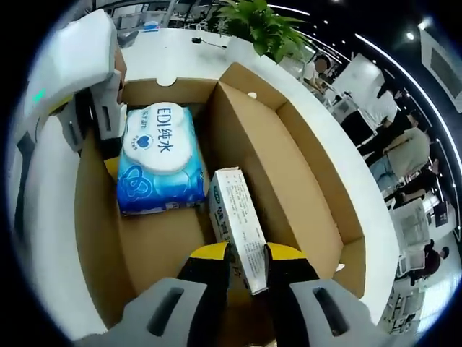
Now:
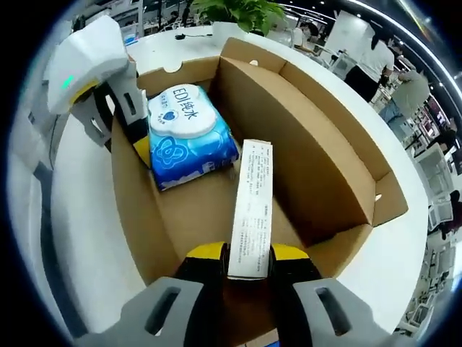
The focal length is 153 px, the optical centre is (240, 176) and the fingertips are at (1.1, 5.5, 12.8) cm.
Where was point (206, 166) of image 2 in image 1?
[169, 205]
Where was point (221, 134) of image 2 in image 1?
[190, 177]
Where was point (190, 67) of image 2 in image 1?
[183, 85]
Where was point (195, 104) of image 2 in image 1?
[173, 134]
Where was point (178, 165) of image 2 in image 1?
[141, 200]
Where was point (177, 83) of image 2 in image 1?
[167, 99]
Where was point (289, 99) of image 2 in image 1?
[269, 149]
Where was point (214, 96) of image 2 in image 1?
[201, 122]
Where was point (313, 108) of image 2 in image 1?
[298, 159]
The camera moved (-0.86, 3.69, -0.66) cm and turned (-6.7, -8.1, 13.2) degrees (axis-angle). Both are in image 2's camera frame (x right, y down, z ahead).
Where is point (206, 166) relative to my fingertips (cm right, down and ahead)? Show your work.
In image 1: (169, 205)
Lens distortion: too large to triangulate
Depth by eye ≈ 16.4 cm
Right of the camera ≈ -3.8 cm
Down from the camera ≈ -1.1 cm
Offset = (right, down, depth) − fingertips = (-3.8, -1.1, 16.4) − (1.1, 5.5, 12.8) = (-4.9, -6.6, 3.6) cm
Between the fingers? no
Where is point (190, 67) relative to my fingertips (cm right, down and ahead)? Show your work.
In image 1: (183, 85)
Lens distortion: too large to triangulate
Depth by eye ≈ 17.5 cm
Right of the camera ≈ -7.6 cm
Down from the camera ≈ -16.2 cm
Offset = (right, down, depth) − fingertips = (-7.6, -16.2, 17.5) − (1.1, 5.5, 12.8) = (-8.7, -21.7, 4.7) cm
Between the fingers? no
